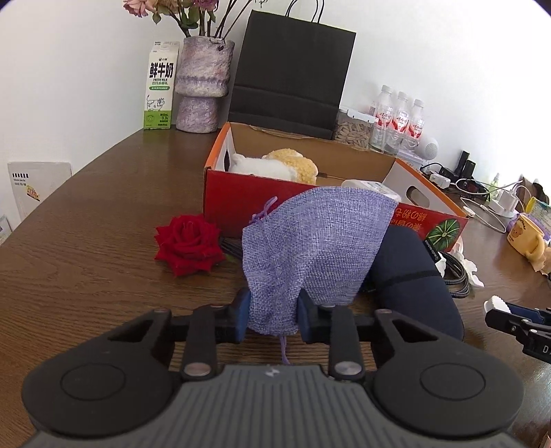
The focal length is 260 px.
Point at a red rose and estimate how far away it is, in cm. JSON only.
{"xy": [188, 243], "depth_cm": 19.7}
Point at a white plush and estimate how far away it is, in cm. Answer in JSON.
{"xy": [270, 168], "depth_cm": 31.0}
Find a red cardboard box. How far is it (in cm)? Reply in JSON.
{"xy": [232, 196], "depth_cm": 23.1}
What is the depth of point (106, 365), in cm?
5.2
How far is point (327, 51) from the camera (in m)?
0.48
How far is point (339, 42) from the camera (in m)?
0.47
